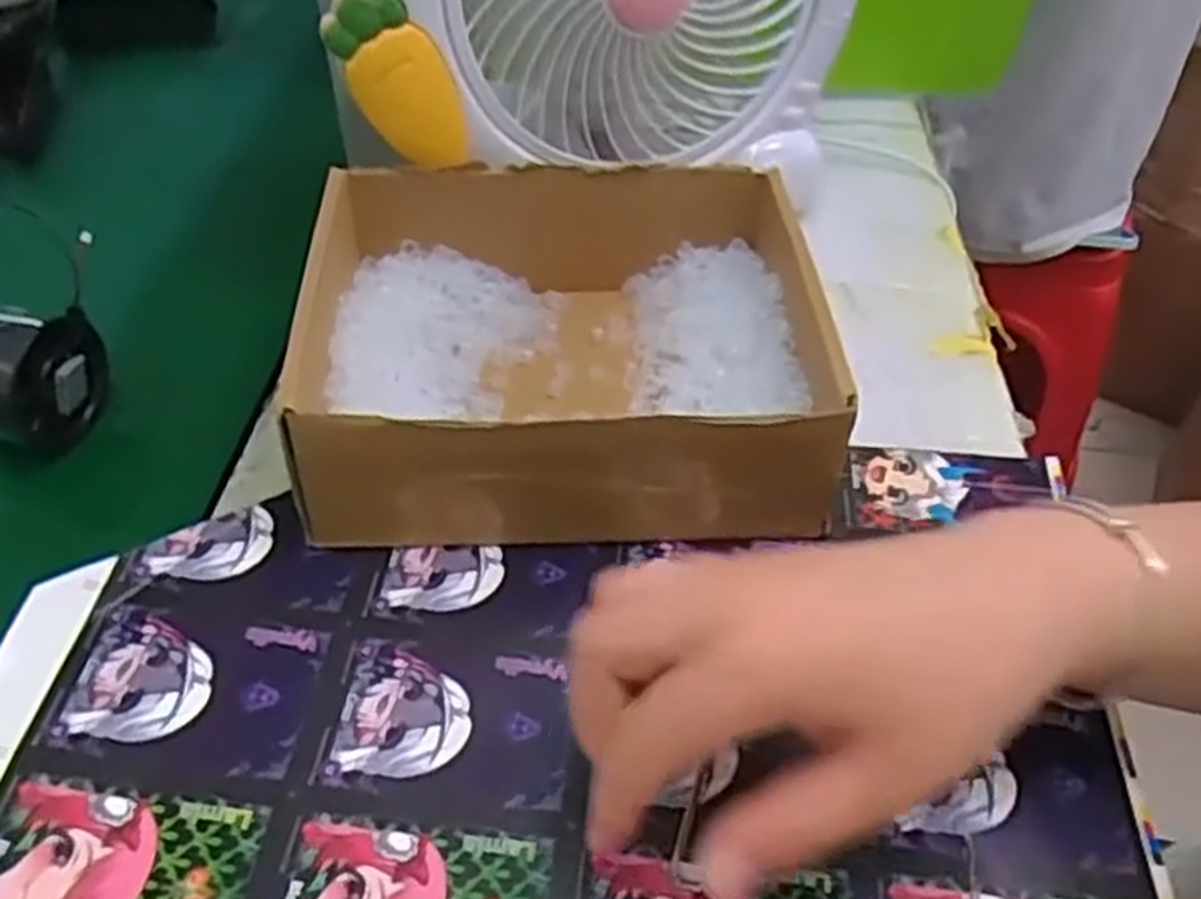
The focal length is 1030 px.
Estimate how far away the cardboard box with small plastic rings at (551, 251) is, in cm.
44.4
